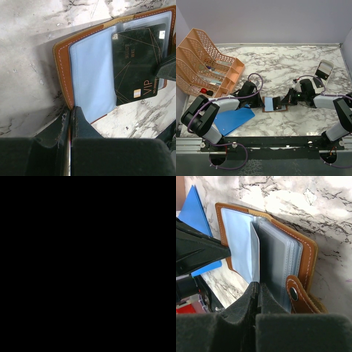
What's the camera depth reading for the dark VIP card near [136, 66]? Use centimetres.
16.9 cm
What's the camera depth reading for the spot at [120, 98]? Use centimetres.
18.2 cm
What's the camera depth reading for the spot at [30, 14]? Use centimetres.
10.6 cm
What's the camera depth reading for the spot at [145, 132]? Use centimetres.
29.5 cm
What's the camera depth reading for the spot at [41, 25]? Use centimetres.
11.3 cm
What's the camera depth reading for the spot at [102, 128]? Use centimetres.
20.6 cm
